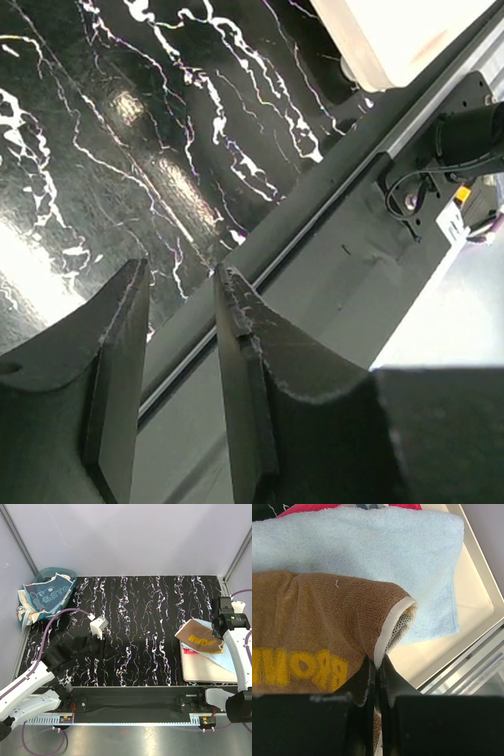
Relative to my fingertips, how far to the side is the metal rail at (419, 120)?
right by 222 mm
How far past the fingertips, in the pointing direction, is the metal rail at (419, 120)?
305 mm
